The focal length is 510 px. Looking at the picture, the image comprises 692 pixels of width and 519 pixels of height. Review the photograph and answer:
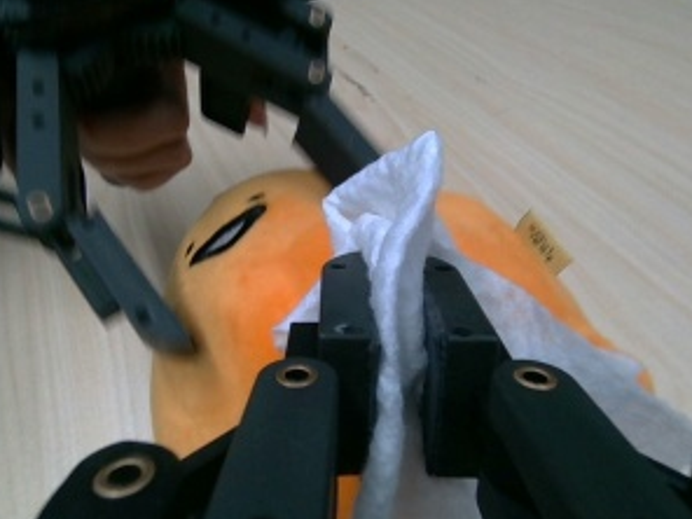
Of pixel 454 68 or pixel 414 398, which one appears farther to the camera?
pixel 454 68

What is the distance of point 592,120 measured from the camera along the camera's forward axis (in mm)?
331

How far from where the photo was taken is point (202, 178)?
1.017 ft

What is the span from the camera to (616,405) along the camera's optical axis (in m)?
0.103

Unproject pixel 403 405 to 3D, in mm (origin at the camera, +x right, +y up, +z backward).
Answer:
(9, -24, -83)

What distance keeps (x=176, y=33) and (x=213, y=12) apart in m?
0.013

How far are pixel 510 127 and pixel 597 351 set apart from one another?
249 mm

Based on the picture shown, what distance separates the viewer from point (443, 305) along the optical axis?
81 mm

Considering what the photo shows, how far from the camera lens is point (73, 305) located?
9.58 inches

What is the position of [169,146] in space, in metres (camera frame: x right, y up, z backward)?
(-0.063, 0.041, -0.180)

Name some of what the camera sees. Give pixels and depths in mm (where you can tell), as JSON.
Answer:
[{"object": "white wipe", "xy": [389, 227]}, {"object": "plush", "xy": [248, 281], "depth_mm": 115}]

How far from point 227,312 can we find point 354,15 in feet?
1.427

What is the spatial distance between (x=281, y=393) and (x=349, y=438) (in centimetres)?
1.8

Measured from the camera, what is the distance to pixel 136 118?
16.4 cm

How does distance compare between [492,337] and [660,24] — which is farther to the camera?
[660,24]

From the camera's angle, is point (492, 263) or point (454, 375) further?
point (492, 263)

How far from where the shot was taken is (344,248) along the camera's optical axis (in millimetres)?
116

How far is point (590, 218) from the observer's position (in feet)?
0.877
